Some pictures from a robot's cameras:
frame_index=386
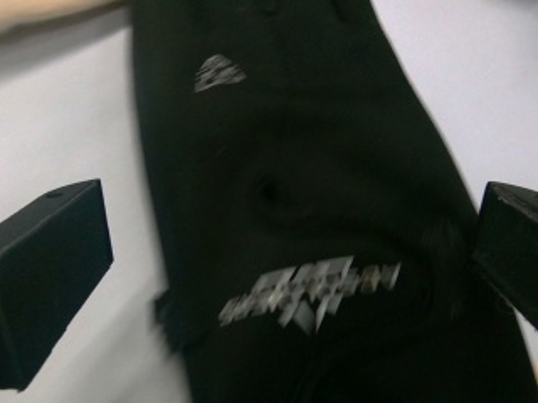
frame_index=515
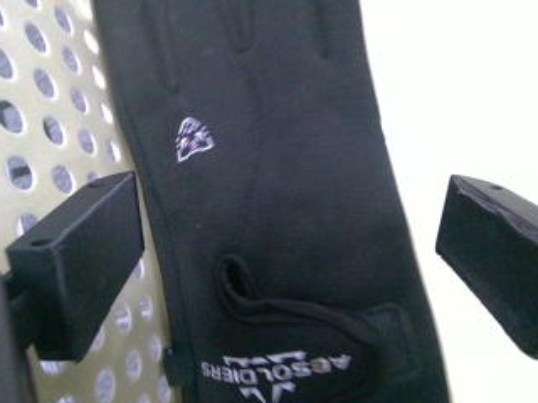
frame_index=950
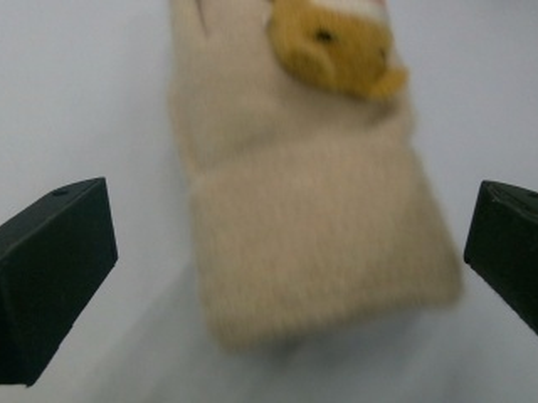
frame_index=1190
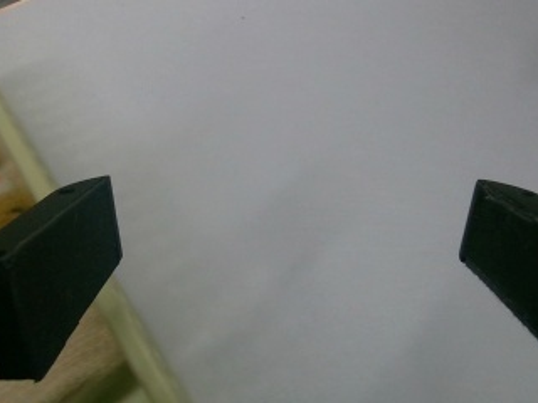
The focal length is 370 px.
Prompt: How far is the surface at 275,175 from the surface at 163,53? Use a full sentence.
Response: Between the surface at 275,175 and the surface at 163,53, the distance is 13.6 cm.

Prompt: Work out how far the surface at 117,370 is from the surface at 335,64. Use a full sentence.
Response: The real-world distance between the surface at 117,370 and the surface at 335,64 is approximately 24.2 cm.

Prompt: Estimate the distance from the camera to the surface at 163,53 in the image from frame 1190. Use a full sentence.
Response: Measured from the camera, the surface at 163,53 in the image from frame 1190 is 27.5 cm away.

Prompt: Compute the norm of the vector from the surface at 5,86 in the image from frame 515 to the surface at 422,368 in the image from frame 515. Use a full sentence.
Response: The surface at 5,86 in the image from frame 515 and the surface at 422,368 in the image from frame 515 sit about 14.9 cm from each other.

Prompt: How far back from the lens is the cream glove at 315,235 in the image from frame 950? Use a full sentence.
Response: The distance between the lens and the cream glove at 315,235 in the image from frame 950 is 10.1 cm.

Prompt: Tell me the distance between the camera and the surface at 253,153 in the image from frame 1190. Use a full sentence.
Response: Along the camera's viewing axis, the surface at 253,153 in the image from frame 1190 is 23.3 cm out.

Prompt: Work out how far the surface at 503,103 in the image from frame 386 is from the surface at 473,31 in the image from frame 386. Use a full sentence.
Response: Between the surface at 503,103 in the image from frame 386 and the surface at 473,31 in the image from frame 386, the distance is 4.5 cm.

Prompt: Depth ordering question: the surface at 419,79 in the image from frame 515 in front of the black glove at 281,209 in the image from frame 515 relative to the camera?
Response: No.

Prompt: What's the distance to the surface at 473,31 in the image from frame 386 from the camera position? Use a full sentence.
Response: The photo places the surface at 473,31 in the image from frame 386 at a depth of 18.8 cm.

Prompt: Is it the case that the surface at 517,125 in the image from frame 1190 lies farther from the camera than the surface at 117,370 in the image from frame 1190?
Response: Yes.

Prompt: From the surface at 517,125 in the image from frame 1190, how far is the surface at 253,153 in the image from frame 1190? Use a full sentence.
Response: The segment joining the surface at 517,125 in the image from frame 1190 and the surface at 253,153 in the image from frame 1190 has a length of 18.3 cm.

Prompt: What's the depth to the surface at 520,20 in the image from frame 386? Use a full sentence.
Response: The photo places the surface at 520,20 in the image from frame 386 at a depth of 19.5 cm.

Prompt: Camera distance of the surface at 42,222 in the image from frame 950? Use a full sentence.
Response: From the look of it, the surface at 42,222 in the image from frame 950 is 6.3 cm from the camera.

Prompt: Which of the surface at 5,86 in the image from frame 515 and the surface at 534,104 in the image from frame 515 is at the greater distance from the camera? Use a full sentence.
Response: Of the surface at 5,86 in the image from frame 515 and the surface at 534,104 in the image from frame 515, the more remote from the camera is the surface at 534,104 in the image from frame 515.

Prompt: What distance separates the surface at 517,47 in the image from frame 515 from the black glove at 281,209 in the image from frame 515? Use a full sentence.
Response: Between the surface at 517,47 in the image from frame 515 and the black glove at 281,209 in the image from frame 515, the distance is 11.3 cm.

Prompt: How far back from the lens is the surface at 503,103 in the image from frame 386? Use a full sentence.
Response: The surface at 503,103 in the image from frame 386 appears at a camera distance of 17.2 cm.

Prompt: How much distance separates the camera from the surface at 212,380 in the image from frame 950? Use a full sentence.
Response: Seen from the camera, the surface at 212,380 in the image from frame 950 lies at a depth of 12.4 cm.

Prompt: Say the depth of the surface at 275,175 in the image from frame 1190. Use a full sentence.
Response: The z-distance from the camera to the surface at 275,175 in the image from frame 1190 is 22.6 cm.

